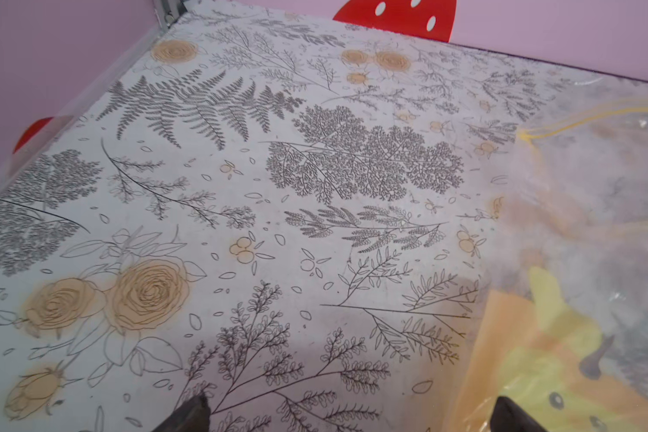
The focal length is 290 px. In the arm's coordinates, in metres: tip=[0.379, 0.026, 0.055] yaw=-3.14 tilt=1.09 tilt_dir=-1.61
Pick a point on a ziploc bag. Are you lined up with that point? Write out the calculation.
Ziploc bag: at (629, 344)
Going straight down, the gripper lands at: (345, 421)
Error right in the picture: about 0.158 m
Error up in the picture: about 0.036 m
Picture right, in the arm's axes = (cos(yaw), sin(yaw)) = (cos(-3.14), sin(-3.14)) = (-1.000, -0.002)
Picture up, in the arm's axes = (-sin(yaw), cos(yaw)) = (0.002, -1.000)
Move = error right * picture right + error up * picture up = 0.158 * (-1.000, -0.002) + 0.036 * (0.002, -1.000) = (-0.158, -0.036) m
Target = tip + move = (0.379, 0.026) + (-0.158, -0.036) = (0.221, -0.010) m
Length of the move = sqrt((-0.158)^2 + (-0.036)^2) = 0.162 m
Lined up (within 0.02 m)? 0.162 >= 0.02, so no
